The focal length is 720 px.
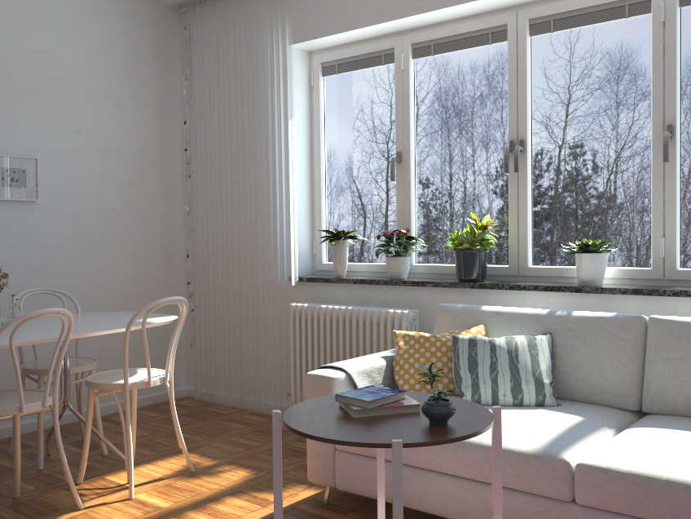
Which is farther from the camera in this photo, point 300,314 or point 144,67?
point 144,67

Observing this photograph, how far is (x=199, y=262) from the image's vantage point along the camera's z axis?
5229 mm

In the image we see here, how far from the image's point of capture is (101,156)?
4894 mm

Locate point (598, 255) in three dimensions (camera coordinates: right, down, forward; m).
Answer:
(1.24, -0.02, 3.56)

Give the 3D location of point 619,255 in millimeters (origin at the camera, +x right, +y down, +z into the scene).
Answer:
(1400, -19, 3701)

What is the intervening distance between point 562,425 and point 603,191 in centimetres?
146

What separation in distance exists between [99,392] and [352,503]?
51.5 inches

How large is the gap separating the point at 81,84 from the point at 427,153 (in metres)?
2.34

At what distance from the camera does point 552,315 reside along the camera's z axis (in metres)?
3.33

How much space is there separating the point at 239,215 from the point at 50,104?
1392 mm

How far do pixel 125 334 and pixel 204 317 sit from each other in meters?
1.91

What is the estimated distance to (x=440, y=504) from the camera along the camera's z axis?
2.78 meters

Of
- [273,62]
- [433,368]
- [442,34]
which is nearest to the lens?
[433,368]

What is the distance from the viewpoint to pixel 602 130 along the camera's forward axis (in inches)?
147

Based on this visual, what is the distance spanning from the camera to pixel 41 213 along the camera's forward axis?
457 centimetres

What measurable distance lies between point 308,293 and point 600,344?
2.06 metres

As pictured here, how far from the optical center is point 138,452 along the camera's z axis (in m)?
4.05

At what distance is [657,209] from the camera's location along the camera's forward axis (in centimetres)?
354

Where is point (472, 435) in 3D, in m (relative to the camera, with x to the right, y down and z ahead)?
(0.34, 0.47, 1.92)

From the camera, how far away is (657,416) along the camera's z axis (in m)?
2.94

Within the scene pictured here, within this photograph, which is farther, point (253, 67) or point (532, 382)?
point (253, 67)

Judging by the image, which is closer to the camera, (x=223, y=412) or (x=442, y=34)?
(x=442, y=34)

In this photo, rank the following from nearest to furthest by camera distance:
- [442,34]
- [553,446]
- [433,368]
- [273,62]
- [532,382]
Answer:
[433,368] < [553,446] < [532,382] < [442,34] < [273,62]
